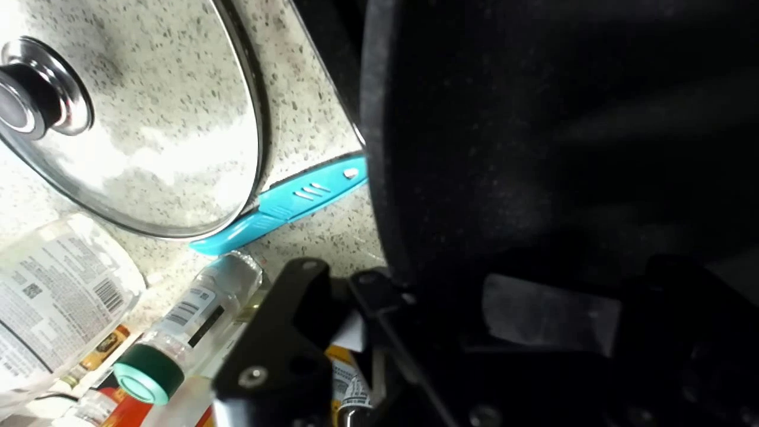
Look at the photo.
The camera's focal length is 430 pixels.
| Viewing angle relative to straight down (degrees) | 40 |
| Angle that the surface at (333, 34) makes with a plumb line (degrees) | 88 |
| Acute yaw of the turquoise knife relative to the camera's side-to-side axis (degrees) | 36 |
